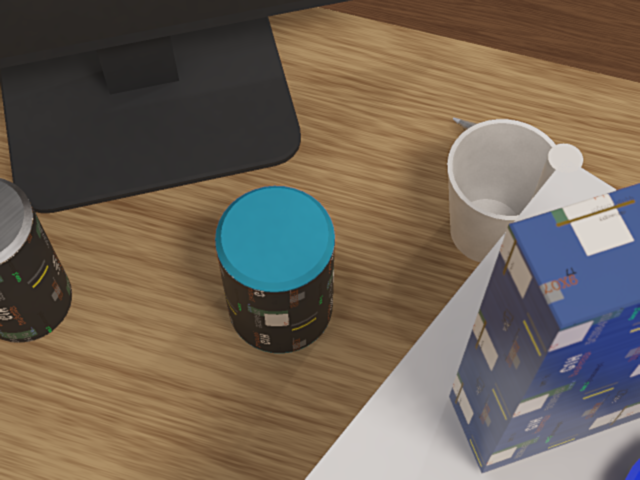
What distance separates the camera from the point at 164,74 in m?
0.790

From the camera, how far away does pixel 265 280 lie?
0.610 m

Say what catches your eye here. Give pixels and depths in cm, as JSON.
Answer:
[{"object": "can", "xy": [277, 267], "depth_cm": 61.4}]

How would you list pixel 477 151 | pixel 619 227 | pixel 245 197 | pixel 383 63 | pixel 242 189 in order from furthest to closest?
pixel 383 63, pixel 242 189, pixel 477 151, pixel 245 197, pixel 619 227

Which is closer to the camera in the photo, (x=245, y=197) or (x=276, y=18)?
(x=245, y=197)

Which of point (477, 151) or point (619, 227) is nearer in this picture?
point (619, 227)

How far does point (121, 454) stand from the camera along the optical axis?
2.206 ft

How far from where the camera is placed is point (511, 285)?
0.331 metres

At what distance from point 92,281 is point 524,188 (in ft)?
1.042

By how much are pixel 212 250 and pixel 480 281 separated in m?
0.298

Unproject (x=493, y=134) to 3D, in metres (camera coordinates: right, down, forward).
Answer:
(0.119, -0.073, 0.699)

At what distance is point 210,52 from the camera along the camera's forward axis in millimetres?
814

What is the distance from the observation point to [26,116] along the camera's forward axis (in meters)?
0.785

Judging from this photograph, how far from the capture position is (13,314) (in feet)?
2.176

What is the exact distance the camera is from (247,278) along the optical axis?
61.1 centimetres

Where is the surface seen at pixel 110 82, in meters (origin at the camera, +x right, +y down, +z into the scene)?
(-0.161, -0.121, 0.782)

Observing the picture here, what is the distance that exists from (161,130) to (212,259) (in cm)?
11.5

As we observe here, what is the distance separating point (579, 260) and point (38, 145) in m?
0.554
